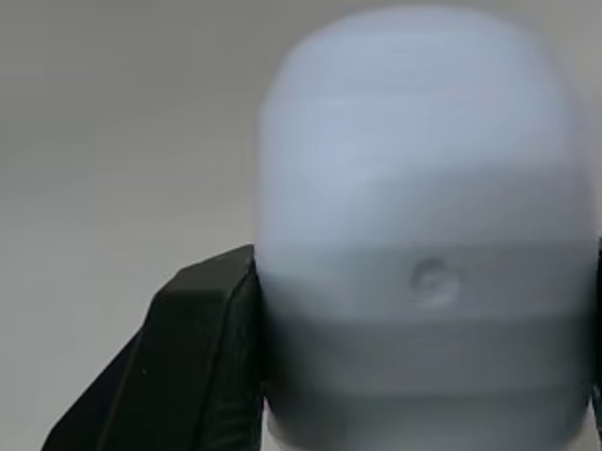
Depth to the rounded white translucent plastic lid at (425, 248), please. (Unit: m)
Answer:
About 0.081 m from the camera.
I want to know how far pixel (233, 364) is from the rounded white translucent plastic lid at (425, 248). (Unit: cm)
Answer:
~2.3 cm
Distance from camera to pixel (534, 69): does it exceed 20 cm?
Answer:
Nope
